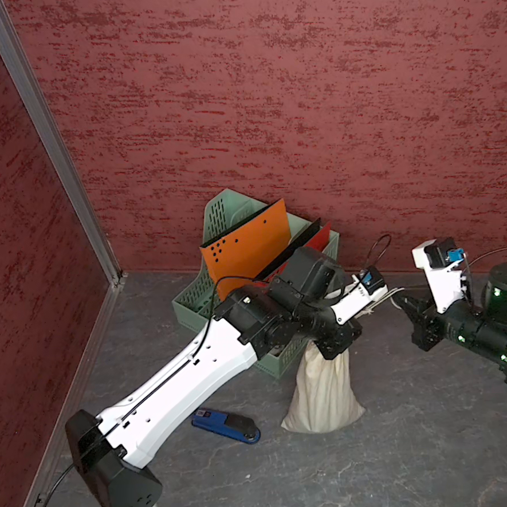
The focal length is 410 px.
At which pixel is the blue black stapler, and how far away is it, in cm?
(243, 429), 92.4 cm
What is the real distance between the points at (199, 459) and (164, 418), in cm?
48.5
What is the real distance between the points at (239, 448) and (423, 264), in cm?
58.5
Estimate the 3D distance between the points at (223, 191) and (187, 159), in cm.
11.0
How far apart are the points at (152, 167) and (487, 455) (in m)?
1.014
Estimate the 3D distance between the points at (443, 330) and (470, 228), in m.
0.708
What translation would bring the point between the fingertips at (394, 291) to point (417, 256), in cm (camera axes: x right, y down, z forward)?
0.7, -4.2, -9.5
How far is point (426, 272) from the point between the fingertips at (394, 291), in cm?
10.7
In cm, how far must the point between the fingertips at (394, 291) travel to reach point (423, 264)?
11.1
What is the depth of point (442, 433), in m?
0.928
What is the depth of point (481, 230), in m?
1.150
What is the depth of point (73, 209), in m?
1.050
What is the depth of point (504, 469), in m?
0.881
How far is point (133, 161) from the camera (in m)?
0.995
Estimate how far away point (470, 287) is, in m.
0.579
